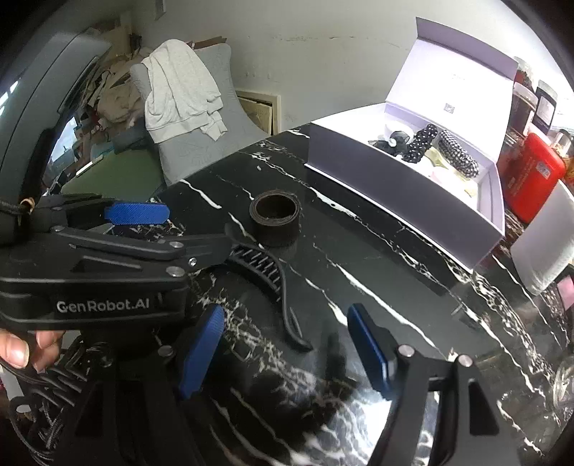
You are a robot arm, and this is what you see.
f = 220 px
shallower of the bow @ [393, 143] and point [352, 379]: point [352, 379]
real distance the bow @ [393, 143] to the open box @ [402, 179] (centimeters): 9.5
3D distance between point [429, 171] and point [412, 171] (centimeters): 14.8
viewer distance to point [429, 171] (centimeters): 25.8
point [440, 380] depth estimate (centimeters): 5.9
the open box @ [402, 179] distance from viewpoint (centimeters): 17.2
